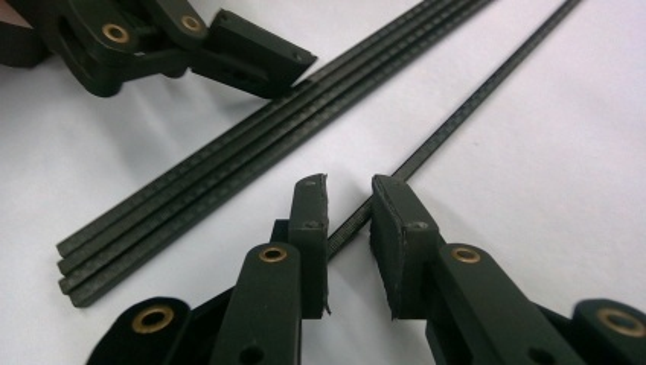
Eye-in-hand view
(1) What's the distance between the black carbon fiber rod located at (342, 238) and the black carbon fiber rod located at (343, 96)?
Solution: ~5.5 cm
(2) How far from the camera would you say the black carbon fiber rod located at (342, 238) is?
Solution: ~11.1 cm
